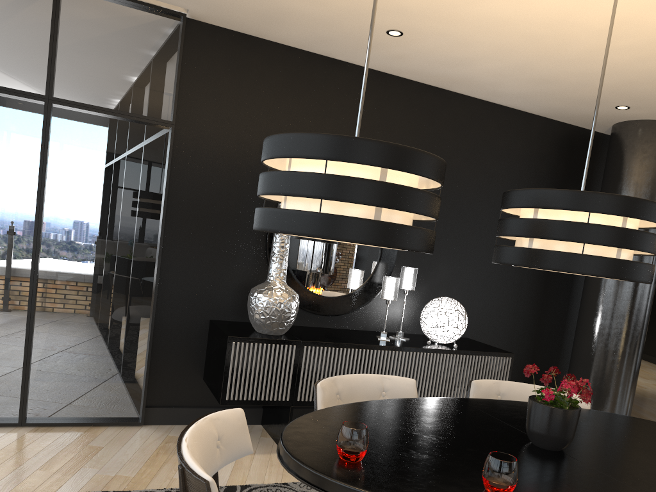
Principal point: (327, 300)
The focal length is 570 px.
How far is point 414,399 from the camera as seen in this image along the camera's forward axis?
2.54 meters

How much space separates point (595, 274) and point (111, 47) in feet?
10.4

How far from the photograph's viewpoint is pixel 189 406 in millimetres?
4039

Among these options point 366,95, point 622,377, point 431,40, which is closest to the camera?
point 431,40

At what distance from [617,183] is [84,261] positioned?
4176 millimetres

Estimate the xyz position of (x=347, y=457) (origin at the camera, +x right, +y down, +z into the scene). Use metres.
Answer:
(0.06, 0.47, 1.68)

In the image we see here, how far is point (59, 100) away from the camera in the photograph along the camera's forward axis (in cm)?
340

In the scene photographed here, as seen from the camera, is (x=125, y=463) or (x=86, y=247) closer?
(x=125, y=463)

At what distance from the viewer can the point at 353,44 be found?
3.76 m

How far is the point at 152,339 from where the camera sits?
12.7 ft

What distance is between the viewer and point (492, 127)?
4682 mm

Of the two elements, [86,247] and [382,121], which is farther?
[382,121]

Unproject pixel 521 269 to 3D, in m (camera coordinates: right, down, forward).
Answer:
(1.71, -0.27, 5.01)

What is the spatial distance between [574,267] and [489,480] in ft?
2.36

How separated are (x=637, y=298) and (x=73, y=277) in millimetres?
4307

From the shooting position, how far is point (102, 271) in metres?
3.68

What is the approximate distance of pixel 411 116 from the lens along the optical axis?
14.4 feet

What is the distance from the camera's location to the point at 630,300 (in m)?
4.66

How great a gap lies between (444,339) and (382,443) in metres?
2.39

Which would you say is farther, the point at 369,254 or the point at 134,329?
the point at 369,254

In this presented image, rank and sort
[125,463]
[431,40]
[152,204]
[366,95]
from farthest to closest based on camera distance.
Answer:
[366,95] > [152,204] > [431,40] > [125,463]

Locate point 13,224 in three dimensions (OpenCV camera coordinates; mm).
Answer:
(-1915, -461, 3446)

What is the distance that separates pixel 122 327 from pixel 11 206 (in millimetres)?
988
